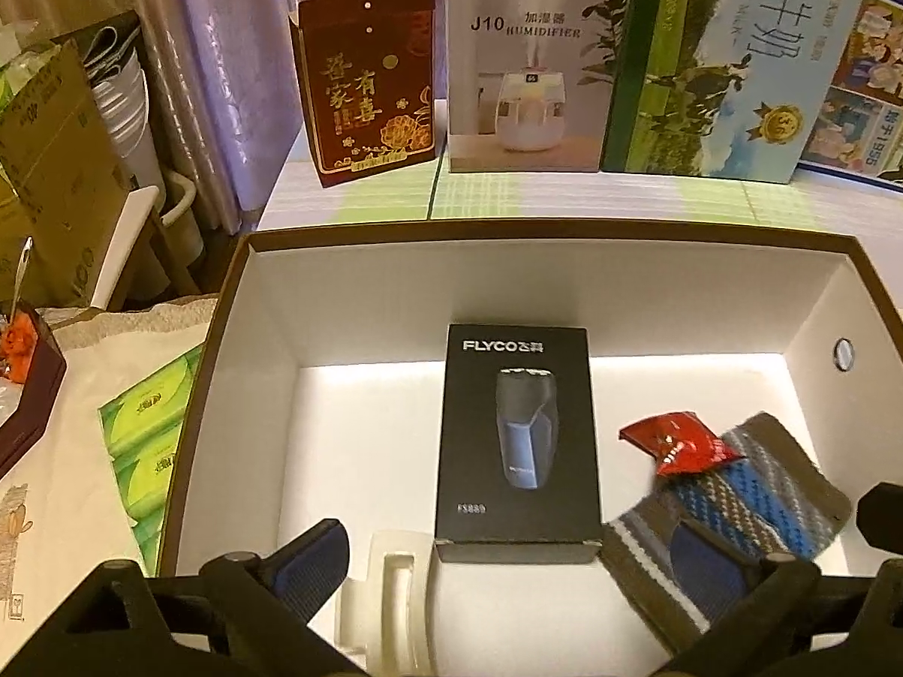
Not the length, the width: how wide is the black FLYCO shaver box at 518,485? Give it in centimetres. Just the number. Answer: 7.7
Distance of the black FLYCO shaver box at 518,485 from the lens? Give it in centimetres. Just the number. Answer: 26.2
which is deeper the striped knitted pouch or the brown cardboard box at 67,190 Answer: brown cardboard box
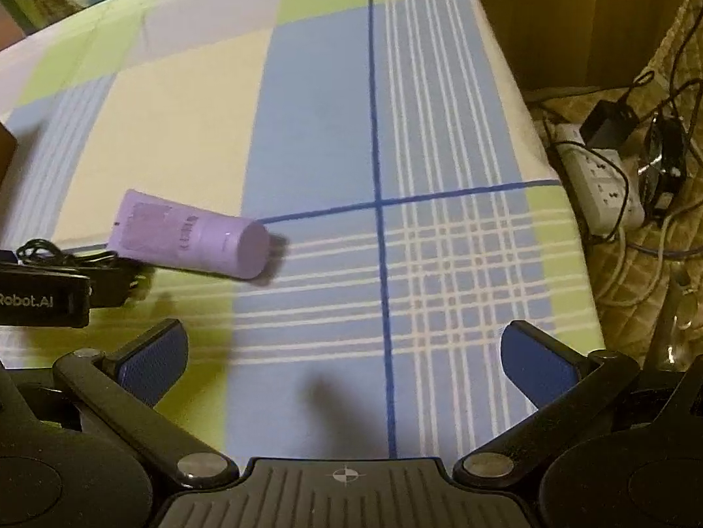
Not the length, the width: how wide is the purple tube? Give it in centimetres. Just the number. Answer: 3.1
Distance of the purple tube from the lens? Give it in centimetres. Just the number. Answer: 24.7
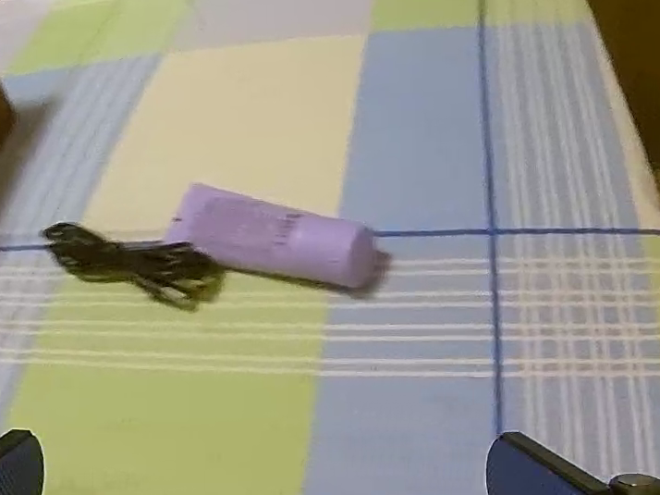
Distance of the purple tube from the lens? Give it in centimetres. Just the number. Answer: 32.1
